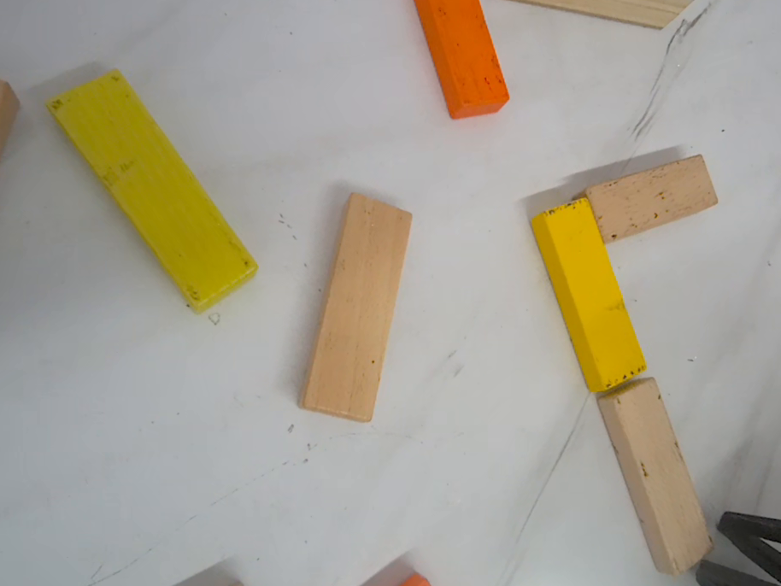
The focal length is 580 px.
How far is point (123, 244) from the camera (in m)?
0.225
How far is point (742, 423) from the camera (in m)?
0.336
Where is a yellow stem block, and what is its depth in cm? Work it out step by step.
Position in the image: (110, 127)
Endpoints: (122, 209), (184, 164)
Size in pixels = sqrt((184 - 122)**2 + (209 - 164)**2) = 77 px
True size ~ 2.8 cm
Depth = focal length * true size / size in pixels = 580 * 2.8 / 77 = 21.1 cm
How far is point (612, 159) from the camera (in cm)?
32.7
